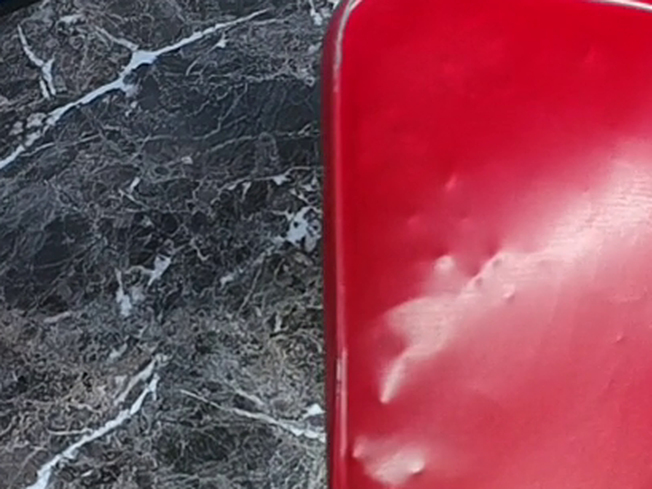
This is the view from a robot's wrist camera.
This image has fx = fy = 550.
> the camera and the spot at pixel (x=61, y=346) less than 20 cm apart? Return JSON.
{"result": false}
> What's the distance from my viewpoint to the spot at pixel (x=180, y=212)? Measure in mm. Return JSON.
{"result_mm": 327}
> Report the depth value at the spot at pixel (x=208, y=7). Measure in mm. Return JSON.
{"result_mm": 372}
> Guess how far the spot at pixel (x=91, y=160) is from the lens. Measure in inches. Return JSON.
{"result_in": 12.6}
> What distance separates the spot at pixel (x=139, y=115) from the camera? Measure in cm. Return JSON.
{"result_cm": 33.7}
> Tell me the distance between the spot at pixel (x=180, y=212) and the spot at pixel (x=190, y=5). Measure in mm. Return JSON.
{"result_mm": 162}
